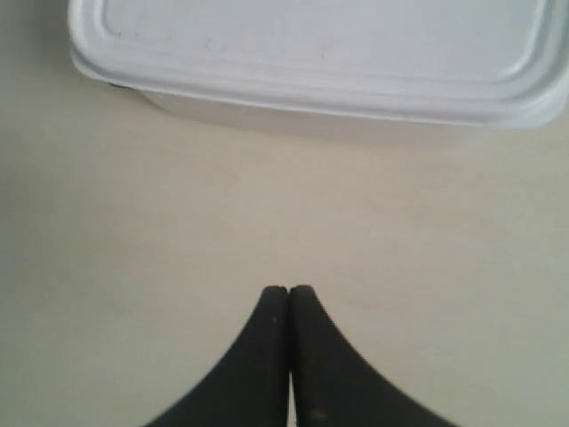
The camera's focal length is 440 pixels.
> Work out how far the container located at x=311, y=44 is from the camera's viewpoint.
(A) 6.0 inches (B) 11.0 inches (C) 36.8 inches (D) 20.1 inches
(A)
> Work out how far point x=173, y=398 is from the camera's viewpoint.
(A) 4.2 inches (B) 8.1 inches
(B)
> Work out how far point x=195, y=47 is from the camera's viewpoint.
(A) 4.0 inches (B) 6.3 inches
(B)
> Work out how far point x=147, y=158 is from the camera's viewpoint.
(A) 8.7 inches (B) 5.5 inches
(A)
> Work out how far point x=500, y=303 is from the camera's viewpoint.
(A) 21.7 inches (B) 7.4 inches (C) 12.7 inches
(B)
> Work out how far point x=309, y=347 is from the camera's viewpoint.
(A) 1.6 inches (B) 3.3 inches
(B)
